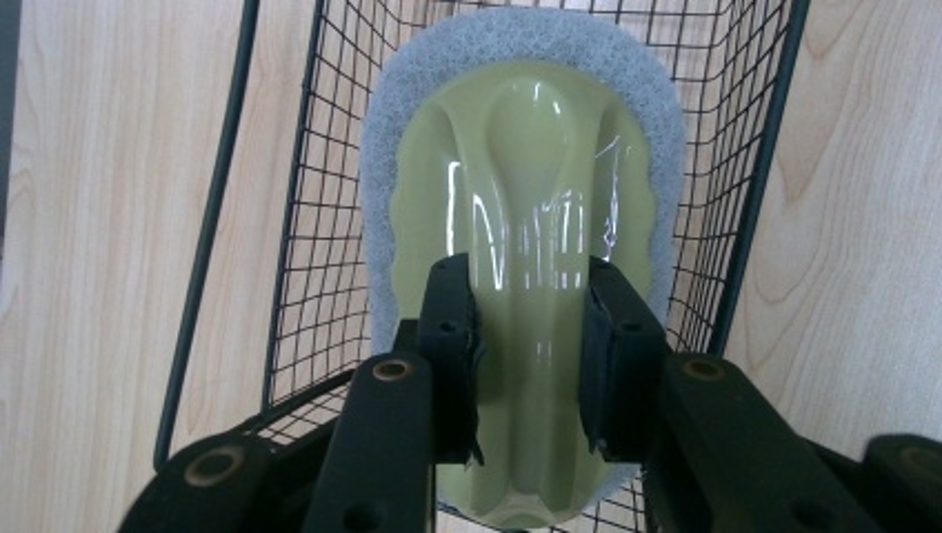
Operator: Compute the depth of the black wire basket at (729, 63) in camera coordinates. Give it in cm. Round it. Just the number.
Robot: 19
